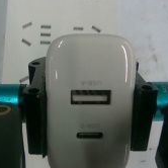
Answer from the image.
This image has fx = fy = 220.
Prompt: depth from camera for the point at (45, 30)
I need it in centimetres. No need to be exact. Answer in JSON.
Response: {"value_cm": 17}

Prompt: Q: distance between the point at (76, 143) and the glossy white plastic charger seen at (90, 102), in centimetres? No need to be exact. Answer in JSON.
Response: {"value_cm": 2}

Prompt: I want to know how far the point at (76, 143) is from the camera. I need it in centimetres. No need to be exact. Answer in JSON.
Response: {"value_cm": 9}

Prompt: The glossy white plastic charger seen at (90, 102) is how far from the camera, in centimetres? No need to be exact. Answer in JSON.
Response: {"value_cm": 9}

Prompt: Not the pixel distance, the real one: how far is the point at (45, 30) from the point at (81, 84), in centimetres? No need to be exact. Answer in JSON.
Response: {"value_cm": 10}

